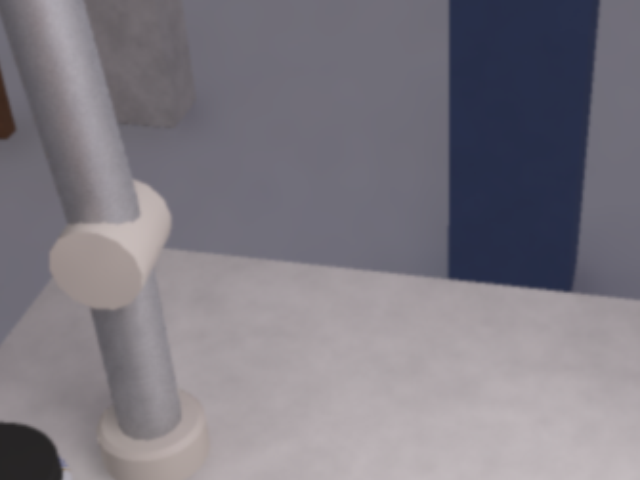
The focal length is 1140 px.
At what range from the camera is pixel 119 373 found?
2.428 ft

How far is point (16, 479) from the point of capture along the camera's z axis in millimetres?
614

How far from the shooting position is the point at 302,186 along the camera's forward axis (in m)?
2.339

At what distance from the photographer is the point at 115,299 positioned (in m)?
0.692

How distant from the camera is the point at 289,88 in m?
2.700
